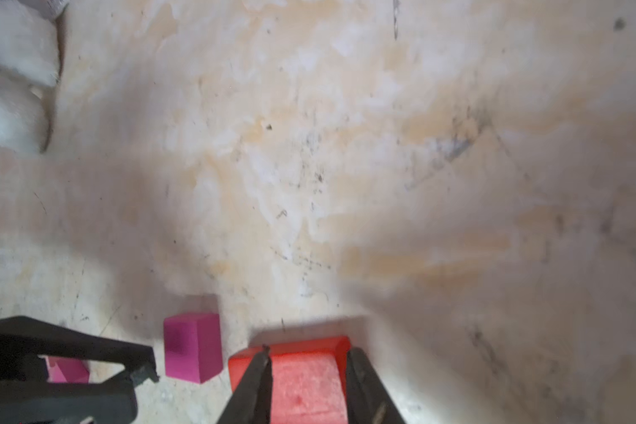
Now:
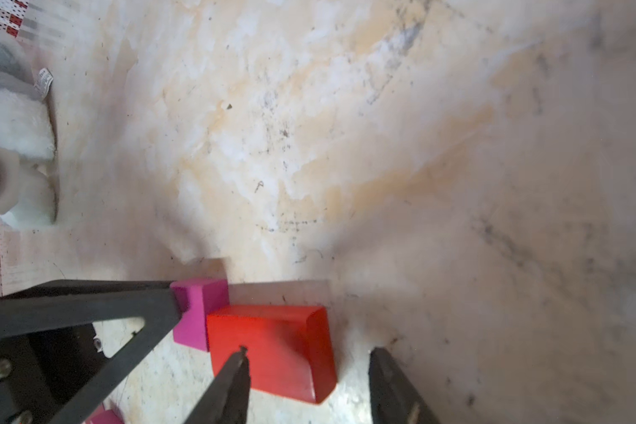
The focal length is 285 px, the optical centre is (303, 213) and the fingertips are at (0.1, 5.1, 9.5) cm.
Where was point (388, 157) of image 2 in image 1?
[411, 242]
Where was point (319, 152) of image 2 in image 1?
[348, 209]
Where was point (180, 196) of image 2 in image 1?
[197, 188]
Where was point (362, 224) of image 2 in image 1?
[372, 288]
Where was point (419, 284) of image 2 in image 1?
[408, 355]
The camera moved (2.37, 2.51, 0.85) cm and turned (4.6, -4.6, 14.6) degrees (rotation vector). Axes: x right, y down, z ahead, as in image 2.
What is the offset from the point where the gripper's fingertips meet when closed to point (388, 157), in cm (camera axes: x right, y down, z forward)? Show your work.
Same point in image 1: (411, 242)
Lens distortion: small
Corrected for the turn = (411, 242) rotated by (-4.6, 4.6, -14.6) degrees = (446, 234)
Shift in y = 234 − 157 = 77 px
Pixels from centre = 234 − 213 = 21 px
Depth = (focal length × move down − pixels from centre × move ahead) ÷ shift = (285 × 2.51 − 21 × 0.85) ÷ 77 = (715.35 − 17.85) ÷ 77 = 697.5 ÷ 77 = 9.1 cm
Right of the camera ≈ 2.7 cm
Down from the camera ≈ -1.6 cm
From the fingertips = (right, down, depth) − fingertips = (2.7, -1.6, 9.1) − (0.1, 5.1, 9.5) = (2.6, -6.7, -0.4) cm
Is that point where the fingertips would close? no
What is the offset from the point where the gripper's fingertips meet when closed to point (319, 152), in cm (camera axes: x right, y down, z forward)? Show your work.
Same point in image 1: (348, 209)
Lens distortion: small
Corrected for the turn = (348, 209) rotated by (-4.6, 4.6, -14.6) degrees = (372, 217)
Shift in y = 217 − 152 = 65 px
Pixels from centre = 217 − 213 = 4 px
Depth = (focal length × move down − pixels from centre × move ahead) ÷ shift = (285 × 2.51 − 4 × 0.85) ÷ 65 = (715.35 − 3.4) ÷ 65 = 711.95 ÷ 65 = 11.0 cm
Right of the camera ≈ 0.6 cm
Down from the camera ≈ -2.2 cm
From the fingertips = (right, down, depth) − fingertips = (0.6, -2.2, 11.0) − (0.1, 5.1, 9.5) = (0.5, -7.3, 1.5) cm
Is that point where the fingertips would close? no
